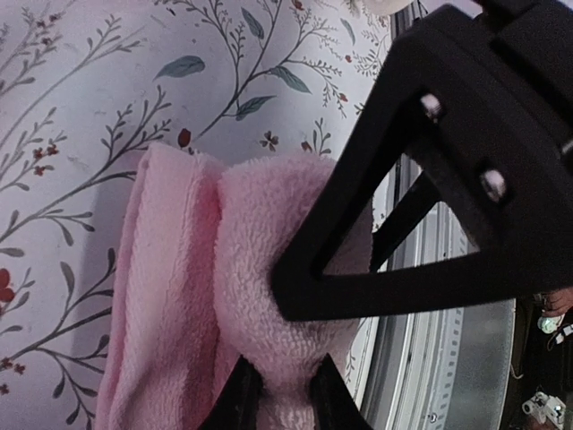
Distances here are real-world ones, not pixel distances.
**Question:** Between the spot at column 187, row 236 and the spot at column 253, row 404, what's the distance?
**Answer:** It's about 5.5 cm.

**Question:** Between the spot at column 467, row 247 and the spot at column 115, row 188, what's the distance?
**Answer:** It's about 34.5 cm.

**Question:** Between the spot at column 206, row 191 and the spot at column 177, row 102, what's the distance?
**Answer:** It's about 4.7 cm.

